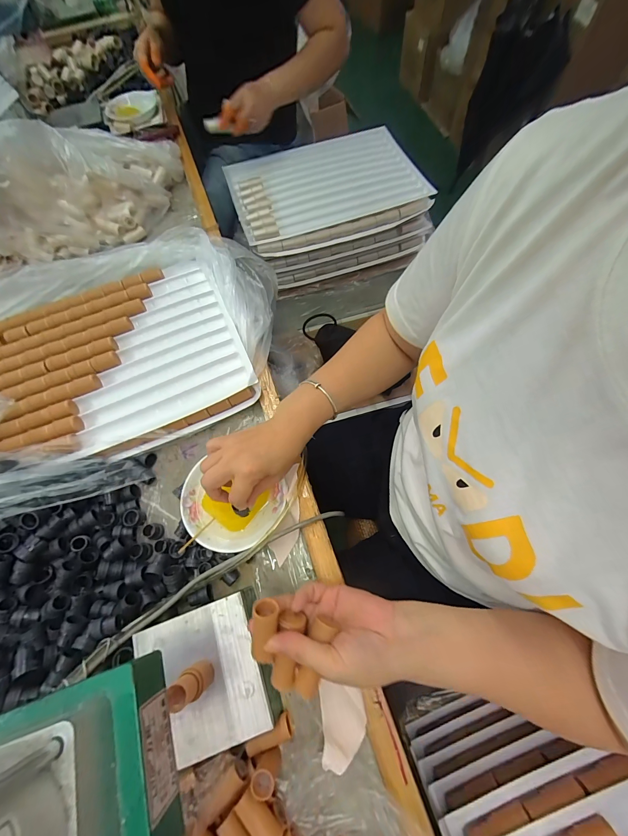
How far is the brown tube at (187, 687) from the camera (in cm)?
29.5
